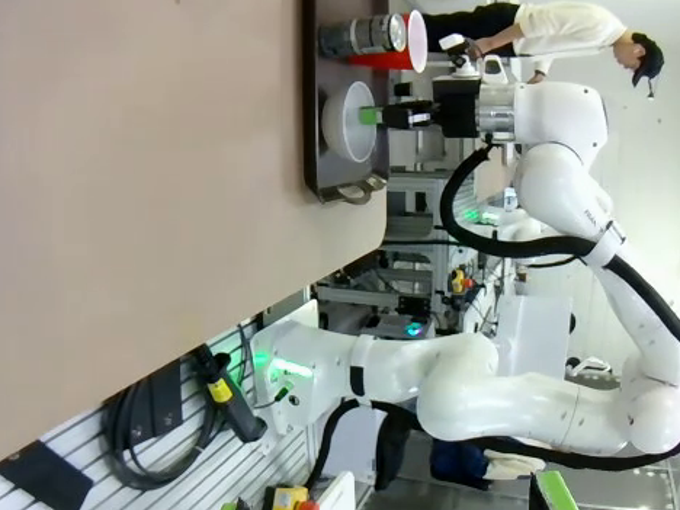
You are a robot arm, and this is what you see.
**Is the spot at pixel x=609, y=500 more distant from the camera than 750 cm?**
No

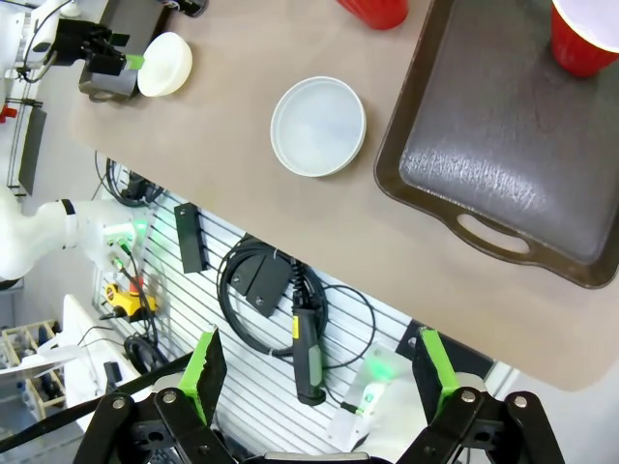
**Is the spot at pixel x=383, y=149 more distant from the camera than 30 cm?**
Yes

